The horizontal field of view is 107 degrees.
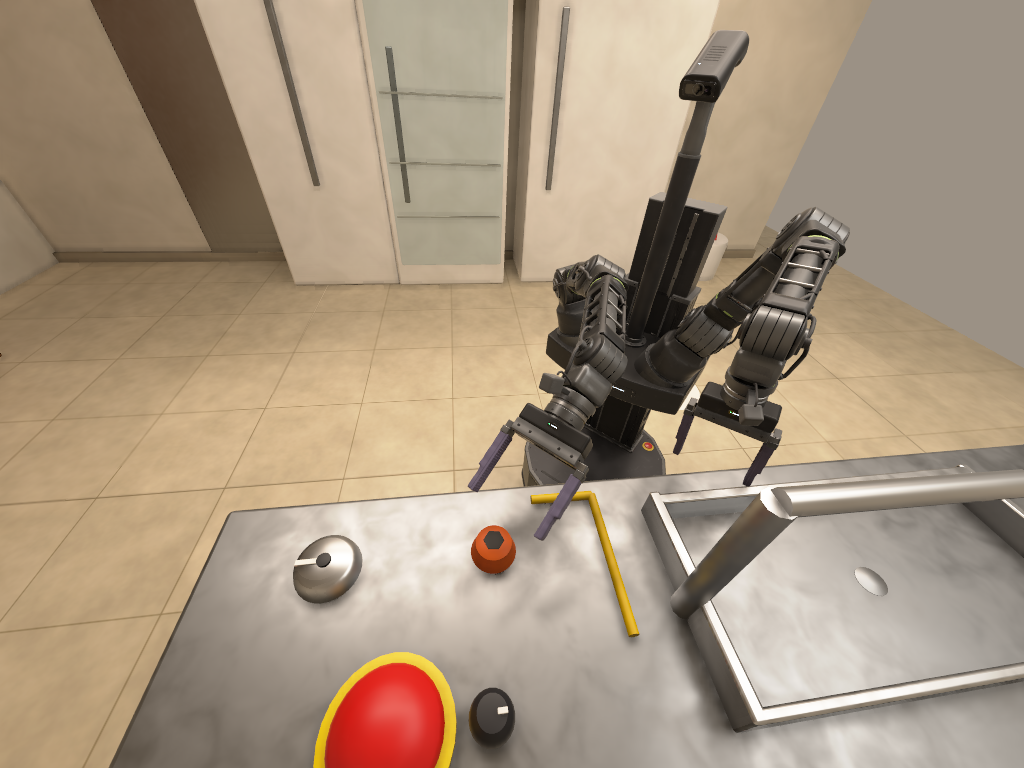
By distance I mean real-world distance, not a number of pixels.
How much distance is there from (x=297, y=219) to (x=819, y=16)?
410.0 centimetres

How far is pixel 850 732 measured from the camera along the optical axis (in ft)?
1.509

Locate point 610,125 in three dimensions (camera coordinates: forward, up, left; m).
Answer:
(2.602, 1.780, -0.678)

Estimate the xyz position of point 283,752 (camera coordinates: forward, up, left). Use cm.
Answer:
(42.4, -41.3, 25.6)

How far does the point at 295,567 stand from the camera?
552mm

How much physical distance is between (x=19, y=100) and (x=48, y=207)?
0.735 metres

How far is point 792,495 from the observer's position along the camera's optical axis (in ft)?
1.196

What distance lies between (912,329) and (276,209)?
4940mm

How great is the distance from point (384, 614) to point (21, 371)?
3118 millimetres

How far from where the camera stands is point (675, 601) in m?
0.544

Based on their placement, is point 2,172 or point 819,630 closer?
point 819,630

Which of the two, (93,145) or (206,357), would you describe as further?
(93,145)

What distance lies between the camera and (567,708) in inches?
18.28

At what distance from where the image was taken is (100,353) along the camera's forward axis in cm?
231.5

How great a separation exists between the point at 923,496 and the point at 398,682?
0.602m

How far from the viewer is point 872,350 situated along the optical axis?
9.031ft

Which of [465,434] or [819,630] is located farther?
[465,434]

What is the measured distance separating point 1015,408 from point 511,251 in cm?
365.3

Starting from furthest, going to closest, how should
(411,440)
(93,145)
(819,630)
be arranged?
(93,145)
(411,440)
(819,630)

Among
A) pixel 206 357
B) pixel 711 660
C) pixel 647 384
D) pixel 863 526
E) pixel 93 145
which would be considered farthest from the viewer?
pixel 93 145

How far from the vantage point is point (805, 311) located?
1.687 feet

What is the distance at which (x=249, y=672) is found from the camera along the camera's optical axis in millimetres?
476

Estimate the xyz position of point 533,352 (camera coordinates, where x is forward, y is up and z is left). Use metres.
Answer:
(2.536, 0.211, -0.144)
